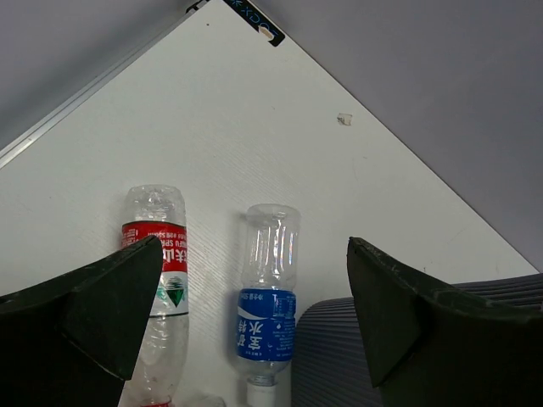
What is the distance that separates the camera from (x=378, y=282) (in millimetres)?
106

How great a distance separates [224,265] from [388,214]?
0.892 ft

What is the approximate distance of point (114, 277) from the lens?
0.103 m

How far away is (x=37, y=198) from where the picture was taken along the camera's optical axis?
1.098 feet

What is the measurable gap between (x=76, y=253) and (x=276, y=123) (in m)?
0.300

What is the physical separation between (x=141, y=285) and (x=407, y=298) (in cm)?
9.3

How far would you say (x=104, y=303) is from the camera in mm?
97

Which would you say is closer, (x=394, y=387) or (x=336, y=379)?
(x=394, y=387)

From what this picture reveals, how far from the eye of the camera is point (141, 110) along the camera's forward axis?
1.319ft

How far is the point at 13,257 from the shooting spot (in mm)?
314

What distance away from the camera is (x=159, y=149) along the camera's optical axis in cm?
39.8

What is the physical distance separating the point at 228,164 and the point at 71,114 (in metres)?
0.187

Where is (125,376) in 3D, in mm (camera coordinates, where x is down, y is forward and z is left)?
(58, 112, 48)

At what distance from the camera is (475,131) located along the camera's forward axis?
483mm

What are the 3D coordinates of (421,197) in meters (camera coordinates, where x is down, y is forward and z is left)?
(-0.014, 0.549, -0.259)

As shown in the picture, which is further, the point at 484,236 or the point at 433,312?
the point at 484,236

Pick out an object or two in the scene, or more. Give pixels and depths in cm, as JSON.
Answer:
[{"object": "red-label bottle", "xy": [175, 284], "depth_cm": 30.9}, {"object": "blue-label bottle", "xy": [270, 288], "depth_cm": 34.9}]

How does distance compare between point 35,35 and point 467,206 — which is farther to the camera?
point 467,206
